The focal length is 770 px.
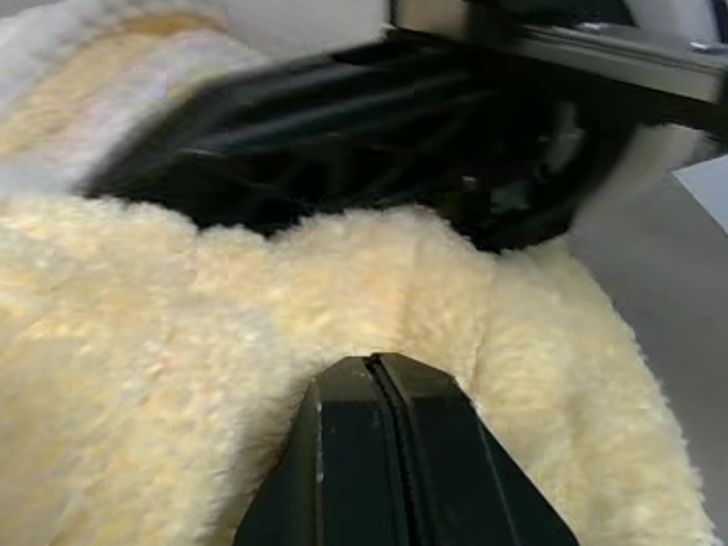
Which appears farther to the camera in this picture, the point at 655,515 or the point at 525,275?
the point at 525,275

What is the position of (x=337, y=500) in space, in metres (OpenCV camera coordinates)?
(-0.002, 0.020, 0.065)

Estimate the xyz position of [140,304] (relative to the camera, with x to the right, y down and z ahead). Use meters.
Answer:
(-0.026, 0.004, 0.087)

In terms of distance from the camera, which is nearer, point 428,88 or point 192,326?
point 192,326

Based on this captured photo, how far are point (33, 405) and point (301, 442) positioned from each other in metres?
0.027

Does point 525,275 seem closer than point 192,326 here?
No

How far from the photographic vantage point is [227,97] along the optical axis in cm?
12.1

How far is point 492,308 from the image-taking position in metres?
0.121

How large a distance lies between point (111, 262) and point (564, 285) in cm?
8.5

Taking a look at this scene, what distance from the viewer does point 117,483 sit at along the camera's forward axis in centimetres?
7.2

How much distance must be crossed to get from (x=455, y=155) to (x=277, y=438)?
0.071 metres

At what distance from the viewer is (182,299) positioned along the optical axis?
0.092 metres

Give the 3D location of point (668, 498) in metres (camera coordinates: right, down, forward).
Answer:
(0.039, 0.029, 0.100)

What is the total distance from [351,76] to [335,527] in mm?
88

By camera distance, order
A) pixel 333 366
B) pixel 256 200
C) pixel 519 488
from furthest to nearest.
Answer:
pixel 256 200 > pixel 333 366 > pixel 519 488

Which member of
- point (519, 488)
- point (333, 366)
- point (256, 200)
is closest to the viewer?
point (519, 488)

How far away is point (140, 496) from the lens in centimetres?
7.2

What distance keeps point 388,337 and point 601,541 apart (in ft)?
0.120

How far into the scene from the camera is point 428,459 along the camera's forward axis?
70 millimetres

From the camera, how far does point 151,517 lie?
71mm

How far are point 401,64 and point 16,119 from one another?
6.5 cm

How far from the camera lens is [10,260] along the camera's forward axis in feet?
0.273

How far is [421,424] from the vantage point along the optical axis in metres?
0.075
